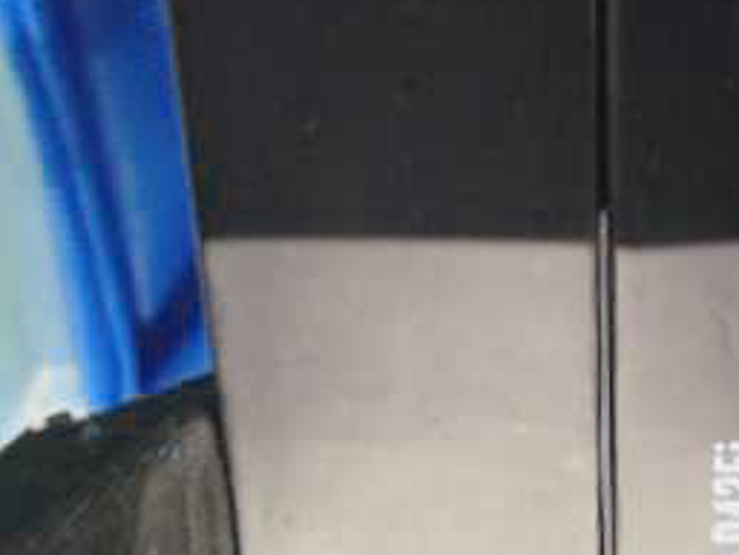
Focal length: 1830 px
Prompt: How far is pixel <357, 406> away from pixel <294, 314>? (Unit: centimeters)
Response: 0.9

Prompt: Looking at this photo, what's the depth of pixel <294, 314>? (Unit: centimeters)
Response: 14.2

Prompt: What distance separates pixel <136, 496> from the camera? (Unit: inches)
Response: 5.2

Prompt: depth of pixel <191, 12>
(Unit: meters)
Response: 0.133

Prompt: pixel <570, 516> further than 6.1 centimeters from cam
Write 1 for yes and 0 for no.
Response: 1

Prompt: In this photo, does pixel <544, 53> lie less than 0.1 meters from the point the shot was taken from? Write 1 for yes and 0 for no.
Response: 0

